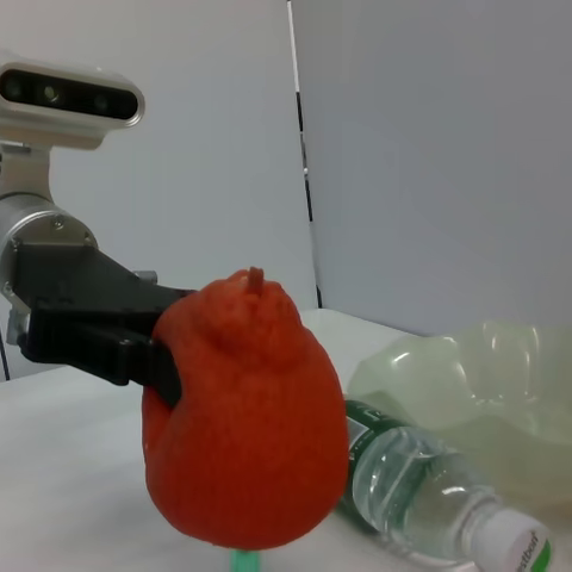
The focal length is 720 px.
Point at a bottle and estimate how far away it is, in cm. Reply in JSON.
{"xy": [414, 487], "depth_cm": 37.1}
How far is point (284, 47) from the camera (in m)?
0.86
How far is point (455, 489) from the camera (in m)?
0.36
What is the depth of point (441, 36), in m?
0.65
